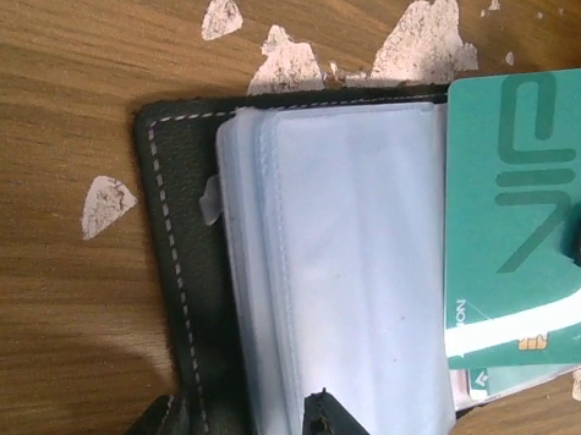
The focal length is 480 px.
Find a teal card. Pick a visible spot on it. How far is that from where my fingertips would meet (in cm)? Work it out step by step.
Where the fingertips would meet: at (245, 425), depth ≈ 9.5 cm
Teal card: at (541, 143), depth ≈ 12.8 cm
Ahead = object depth - fingertip depth = 12.8 - 9.5 = 3.3 cm
Right of the fingertips ≈ 8.0 cm
Down from the fingertips ≈ -6.4 cm
Total distance = sqrt(ahead^2 + right^2 + down^2) = sqrt(3.3^2 + 8.0^2 + (-6.4)^2) = 10.8 cm
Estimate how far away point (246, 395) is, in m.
0.11
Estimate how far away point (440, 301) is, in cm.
13.7
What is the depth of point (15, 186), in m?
0.08
